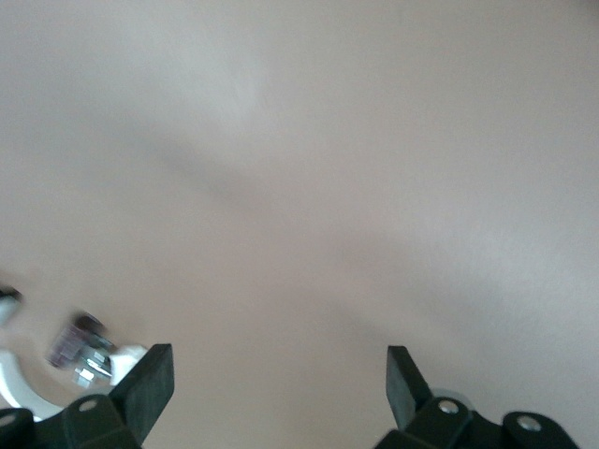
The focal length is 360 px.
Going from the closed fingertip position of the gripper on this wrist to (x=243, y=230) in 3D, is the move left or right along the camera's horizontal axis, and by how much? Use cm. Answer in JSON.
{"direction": "left", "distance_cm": 5.4}

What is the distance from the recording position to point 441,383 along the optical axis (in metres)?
0.41

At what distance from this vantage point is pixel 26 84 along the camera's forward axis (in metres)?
0.39

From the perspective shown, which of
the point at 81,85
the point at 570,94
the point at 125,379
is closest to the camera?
the point at 125,379

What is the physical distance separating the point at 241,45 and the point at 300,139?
0.11 m

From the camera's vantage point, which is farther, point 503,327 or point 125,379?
point 503,327

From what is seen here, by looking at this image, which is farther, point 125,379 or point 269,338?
point 269,338

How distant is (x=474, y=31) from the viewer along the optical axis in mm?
346

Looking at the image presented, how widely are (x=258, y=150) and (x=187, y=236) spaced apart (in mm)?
124

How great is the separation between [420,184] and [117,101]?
33.2cm

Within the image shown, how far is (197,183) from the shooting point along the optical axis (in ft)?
1.28

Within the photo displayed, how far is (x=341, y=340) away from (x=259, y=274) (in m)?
0.12

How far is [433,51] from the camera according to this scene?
352mm

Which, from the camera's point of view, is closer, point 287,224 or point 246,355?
point 287,224

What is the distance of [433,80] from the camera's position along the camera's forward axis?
1.167 feet

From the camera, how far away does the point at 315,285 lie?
399mm

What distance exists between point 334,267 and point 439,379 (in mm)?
175

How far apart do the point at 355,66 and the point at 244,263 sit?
23.5cm

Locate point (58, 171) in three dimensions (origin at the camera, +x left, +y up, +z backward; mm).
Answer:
(273, 64, -402)

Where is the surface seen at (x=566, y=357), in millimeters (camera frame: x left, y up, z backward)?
(-286, -140, -389)

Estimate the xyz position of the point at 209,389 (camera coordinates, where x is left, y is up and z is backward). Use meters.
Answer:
(0.111, -0.192, -0.430)

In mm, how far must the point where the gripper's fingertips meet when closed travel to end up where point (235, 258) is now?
247

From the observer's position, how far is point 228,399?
430 mm

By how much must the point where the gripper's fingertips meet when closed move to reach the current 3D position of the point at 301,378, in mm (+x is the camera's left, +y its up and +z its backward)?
(-10, -111, -254)

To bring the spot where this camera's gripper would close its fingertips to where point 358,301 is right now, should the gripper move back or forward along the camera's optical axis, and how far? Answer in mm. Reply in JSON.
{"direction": "forward", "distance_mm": 234}

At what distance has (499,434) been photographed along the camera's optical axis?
9.8 centimetres

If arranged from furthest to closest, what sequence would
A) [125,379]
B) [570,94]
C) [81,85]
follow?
[81,85] → [570,94] → [125,379]
